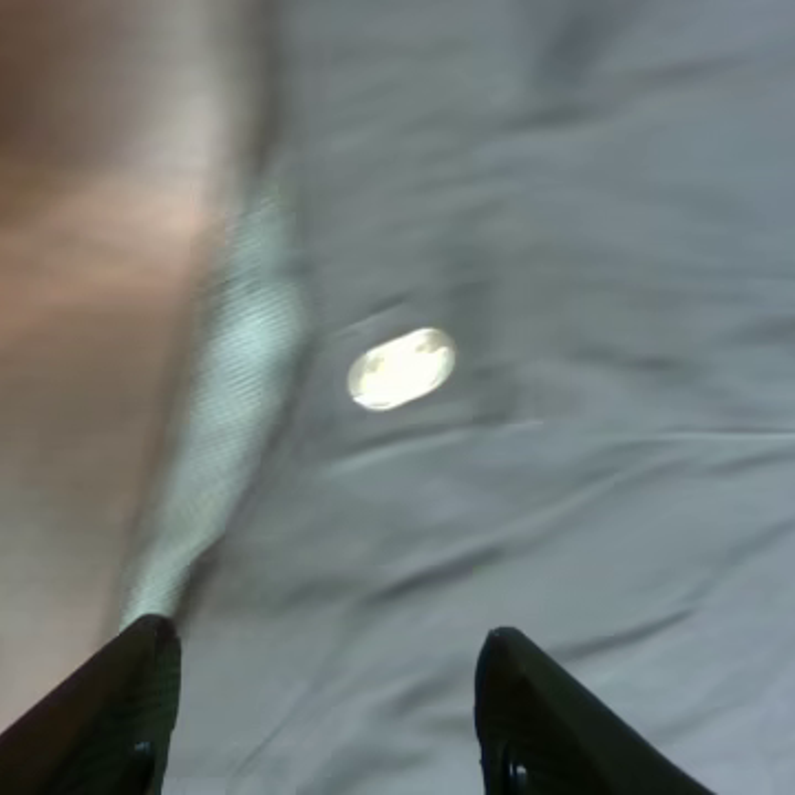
### What tool-frame translation puts the tip on the grey cloth seen at (687, 195)?
Right 8.7 cm; up 4.0 cm; forward 10.7 cm.

